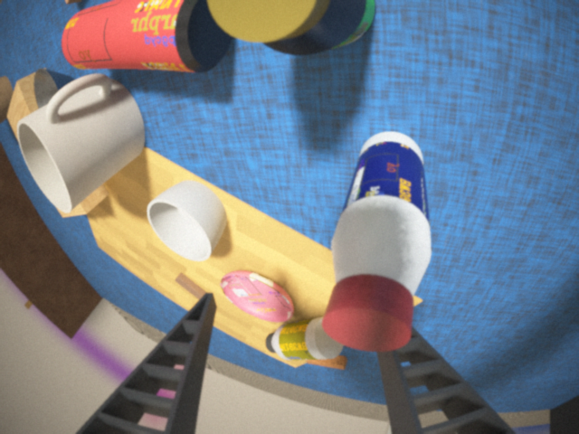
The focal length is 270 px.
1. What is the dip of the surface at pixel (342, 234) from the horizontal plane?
71°.
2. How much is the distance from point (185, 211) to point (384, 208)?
163mm.
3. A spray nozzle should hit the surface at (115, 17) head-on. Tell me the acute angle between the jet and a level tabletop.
60°.
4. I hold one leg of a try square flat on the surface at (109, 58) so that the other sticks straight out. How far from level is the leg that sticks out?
58°.
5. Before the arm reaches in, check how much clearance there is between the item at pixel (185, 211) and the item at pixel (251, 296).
45mm.
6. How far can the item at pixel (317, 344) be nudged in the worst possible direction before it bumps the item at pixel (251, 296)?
8mm.
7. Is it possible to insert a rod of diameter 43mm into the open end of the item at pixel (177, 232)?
Yes.
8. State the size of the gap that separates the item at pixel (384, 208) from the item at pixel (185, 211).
126mm.
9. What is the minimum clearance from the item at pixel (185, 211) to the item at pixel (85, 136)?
47mm.
